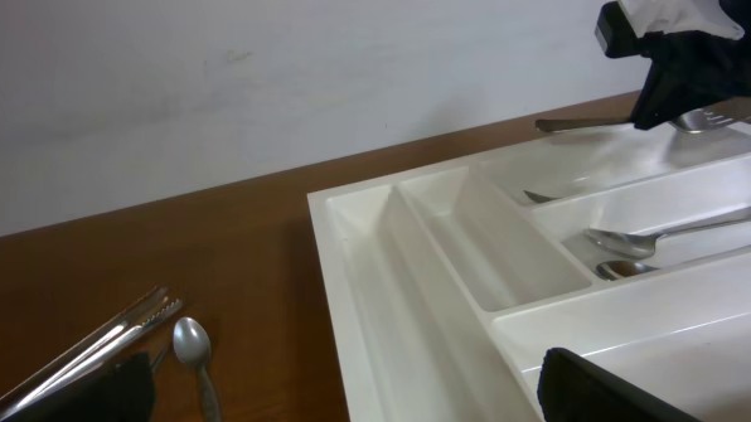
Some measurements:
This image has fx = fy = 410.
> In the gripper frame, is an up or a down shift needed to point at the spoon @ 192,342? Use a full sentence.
To aim directly at the spoon @ 192,342, the end effector must shift, in its own frame, down.
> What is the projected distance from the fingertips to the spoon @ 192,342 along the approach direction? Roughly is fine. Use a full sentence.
Measured along the approach axis, the fingertips are short of the spoon @ 192,342 by 18 centimetres.
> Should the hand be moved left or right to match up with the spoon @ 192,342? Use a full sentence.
The spoon @ 192,342 lies to the gripper's left.
